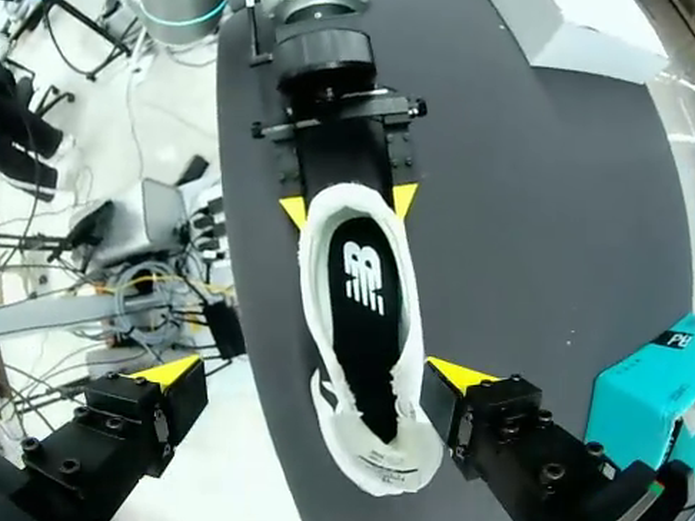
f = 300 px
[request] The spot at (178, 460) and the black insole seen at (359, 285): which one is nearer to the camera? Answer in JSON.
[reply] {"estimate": "black insole seen at (359, 285)"}
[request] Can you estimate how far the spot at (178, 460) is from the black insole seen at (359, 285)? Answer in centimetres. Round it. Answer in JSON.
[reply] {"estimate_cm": 158}
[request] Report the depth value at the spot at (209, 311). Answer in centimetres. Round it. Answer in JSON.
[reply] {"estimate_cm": 94}
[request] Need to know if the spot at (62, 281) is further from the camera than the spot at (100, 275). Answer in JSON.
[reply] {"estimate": true}
